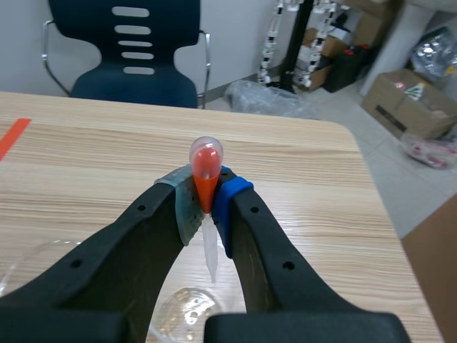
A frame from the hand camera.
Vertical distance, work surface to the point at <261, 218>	23.3 centimetres
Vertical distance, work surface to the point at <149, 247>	22.2 centimetres
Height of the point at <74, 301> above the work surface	24.1 centimetres
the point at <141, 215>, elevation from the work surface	22.9 centimetres
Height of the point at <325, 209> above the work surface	0.0 centimetres
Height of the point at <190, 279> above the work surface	0.0 centimetres
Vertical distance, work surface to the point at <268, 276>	24.2 centimetres
